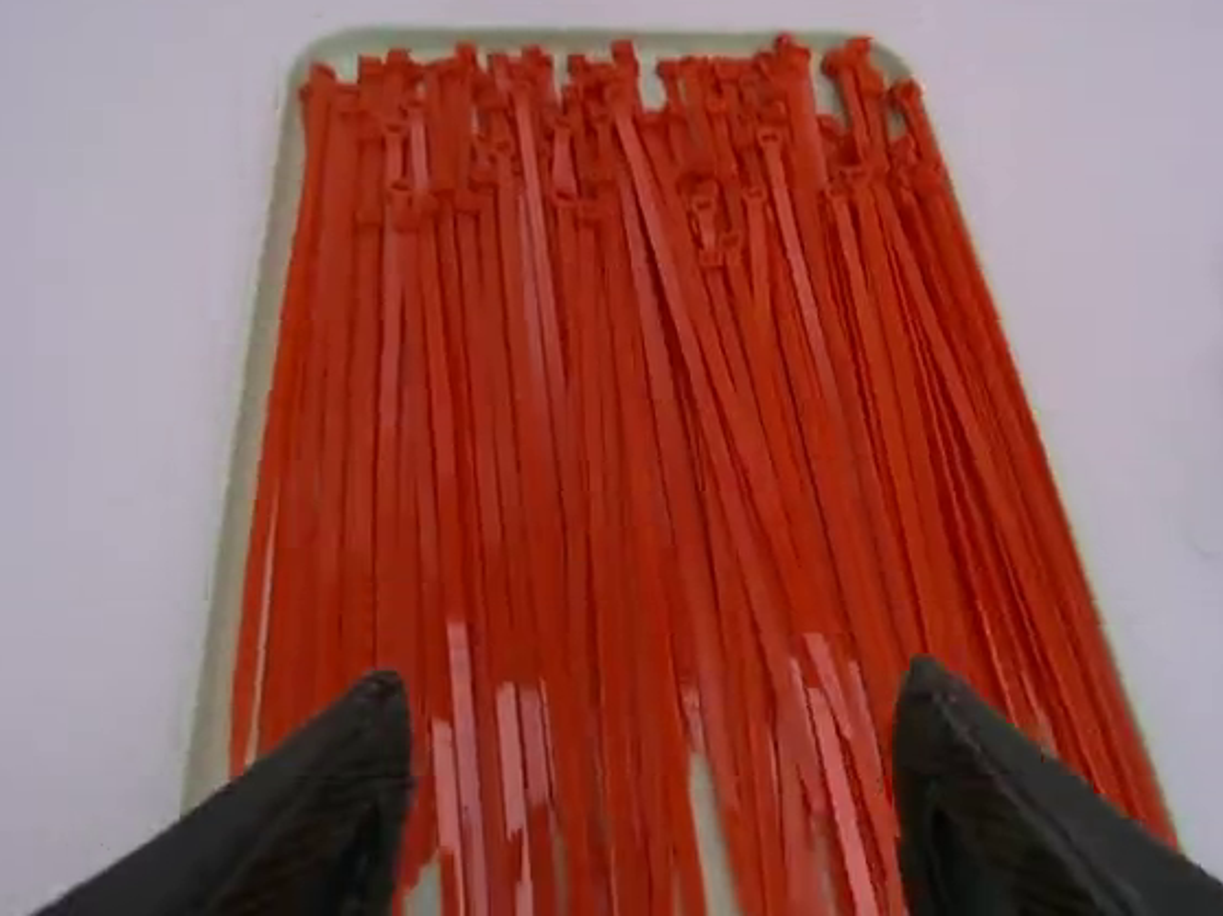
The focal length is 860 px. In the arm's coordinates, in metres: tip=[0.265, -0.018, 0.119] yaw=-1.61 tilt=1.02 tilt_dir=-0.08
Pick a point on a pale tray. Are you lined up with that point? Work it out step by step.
Pale tray: at (264, 382)
Going straight down, the gripper lands at: (613, 840)
Error right in the image ≈ -0.116 m
Error up in the image ≈ 0.133 m
Image right, in the arm's axes = (cos(yaw), sin(yaw)) = (cos(-1.61), sin(-1.61)) = (-0.039, -0.999)
Image up, in the arm's axes = (-sin(yaw), cos(yaw)) = (0.999, -0.039)
Move = error right · image right + error up · image up = -0.116 · (-0.039, -0.999) + 0.133 · (0.999, -0.039) = (0.137, 0.111) m
New position = tip + move = (0.265, -0.018) + (0.137, 0.111) = (0.402, 0.093) m
Length of the move = √(0.137² + 0.111²) = 0.176 m
Lined up (within 0.02 m)? 0.176 ≥ 0.02, so no
